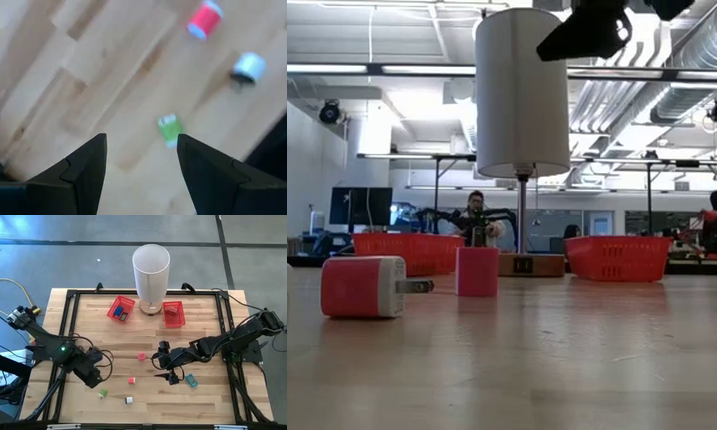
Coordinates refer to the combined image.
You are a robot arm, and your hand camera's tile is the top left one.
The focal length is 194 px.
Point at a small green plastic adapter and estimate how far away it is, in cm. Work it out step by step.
Location: (169, 128)
Opposite edges: (161, 135), (181, 125)
Span in pixels = sqrt((181 - 161)^2 + (135 - 125)^2) = 22 px
True span ≈ 3.4 cm
Distance = focal length * true span / span in pixels = 194 * 3.4 / 22 = 30.0 cm
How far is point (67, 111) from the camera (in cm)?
27.9
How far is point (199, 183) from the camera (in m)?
0.078
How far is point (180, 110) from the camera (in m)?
0.291
